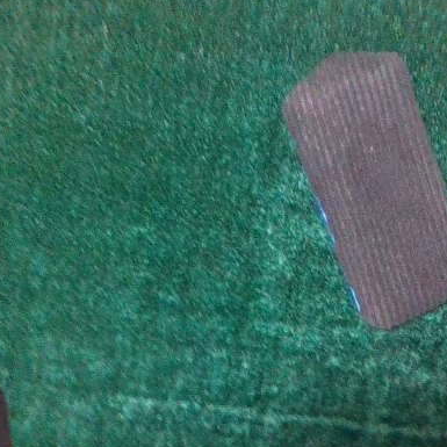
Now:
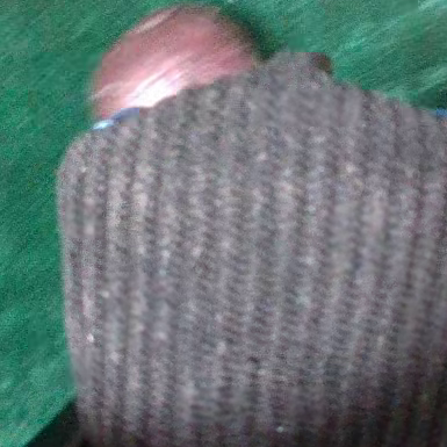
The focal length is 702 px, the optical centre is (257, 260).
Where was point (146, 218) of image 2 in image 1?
out of view
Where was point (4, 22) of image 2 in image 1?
out of view
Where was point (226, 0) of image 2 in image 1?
out of view
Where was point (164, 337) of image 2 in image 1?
out of view
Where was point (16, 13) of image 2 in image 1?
out of view
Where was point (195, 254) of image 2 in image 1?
out of view
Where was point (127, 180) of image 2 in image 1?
out of view
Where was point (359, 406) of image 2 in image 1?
out of view
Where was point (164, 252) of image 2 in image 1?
out of view
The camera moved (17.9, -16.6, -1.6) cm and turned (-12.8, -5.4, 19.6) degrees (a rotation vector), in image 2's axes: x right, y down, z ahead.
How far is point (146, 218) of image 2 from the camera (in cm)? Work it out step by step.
Match in image 1: out of view, so can't triangulate
Estimated depth ≈ 7.8 cm
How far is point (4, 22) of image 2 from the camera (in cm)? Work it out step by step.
Match in image 1: out of view, so can't triangulate
Estimated depth ≈ 27.2 cm
